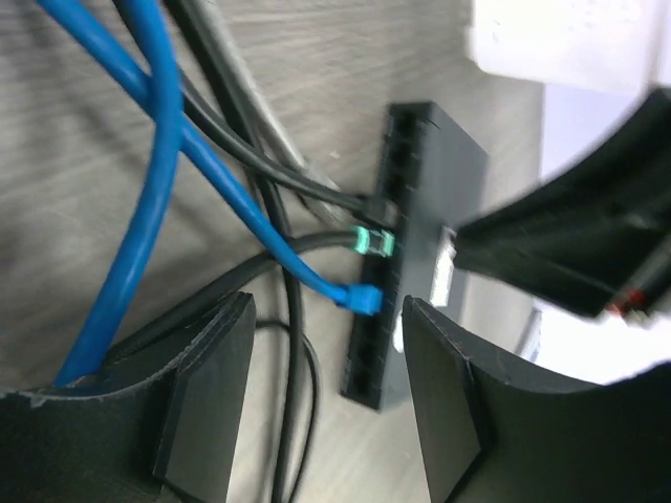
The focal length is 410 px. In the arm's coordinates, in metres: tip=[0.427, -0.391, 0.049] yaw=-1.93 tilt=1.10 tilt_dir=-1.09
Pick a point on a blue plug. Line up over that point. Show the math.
Blue plug: at (364, 299)
Spot straight below the gripper: (271, 292)
Offset right in the picture ≈ 0.040 m
Offset up in the picture ≈ -0.008 m
Picture right, in the arm's axes = (cos(yaw), sin(yaw)) = (cos(-1.93), sin(-1.93)) = (-0.352, -0.936)
Picture up, in the arm's axes = (-sin(yaw), cos(yaw)) = (0.936, -0.352)
Move = offset right × picture right + offset up × picture up = 0.040 × (-0.352, -0.936) + (-0.008) × (0.936, -0.352) = (-0.022, -0.035) m
Goal = tip + move = (0.427, -0.391) + (-0.022, -0.035) = (0.405, -0.426) m
Distance to move = √((-0.022)² + (-0.035)²) = 0.041 m
Lined up already (within 0.02 m)? 0.041 ≥ 0.02, so no
